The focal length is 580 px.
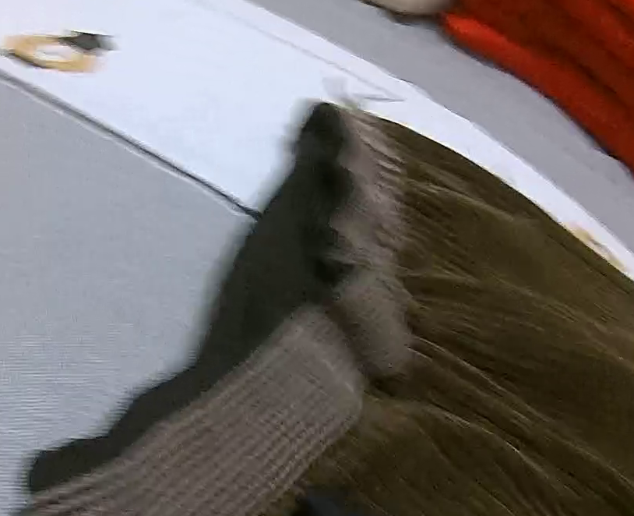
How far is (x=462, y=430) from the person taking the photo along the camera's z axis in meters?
0.217

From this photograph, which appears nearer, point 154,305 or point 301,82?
point 154,305

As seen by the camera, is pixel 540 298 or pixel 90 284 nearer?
pixel 90 284

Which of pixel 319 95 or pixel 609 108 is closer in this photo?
pixel 319 95

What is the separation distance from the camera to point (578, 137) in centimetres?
75.4

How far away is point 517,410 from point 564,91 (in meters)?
0.680

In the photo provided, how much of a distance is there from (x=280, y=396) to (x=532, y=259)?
0.237m

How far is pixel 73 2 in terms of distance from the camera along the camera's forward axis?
42.5 centimetres

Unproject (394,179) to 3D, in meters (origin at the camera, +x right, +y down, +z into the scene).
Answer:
(0.046, -0.047, 0.341)

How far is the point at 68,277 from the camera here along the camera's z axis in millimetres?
225

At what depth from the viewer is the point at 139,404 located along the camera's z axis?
0.518 ft

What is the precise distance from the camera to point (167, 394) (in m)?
0.163

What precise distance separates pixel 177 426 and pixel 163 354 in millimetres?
68

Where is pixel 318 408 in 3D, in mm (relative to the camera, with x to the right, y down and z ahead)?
(1, 50, 192)

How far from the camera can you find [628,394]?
0.938 feet

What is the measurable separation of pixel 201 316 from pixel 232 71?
247 mm

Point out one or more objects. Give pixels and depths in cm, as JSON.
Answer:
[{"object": "white printed sheet", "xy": [129, 53], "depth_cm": 38.6}]

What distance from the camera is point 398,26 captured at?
732 mm
